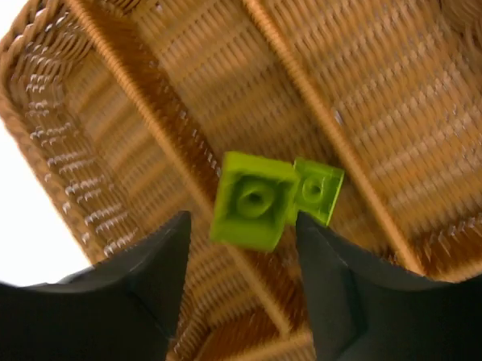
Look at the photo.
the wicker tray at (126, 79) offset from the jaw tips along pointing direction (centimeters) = 9
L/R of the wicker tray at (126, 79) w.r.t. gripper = left
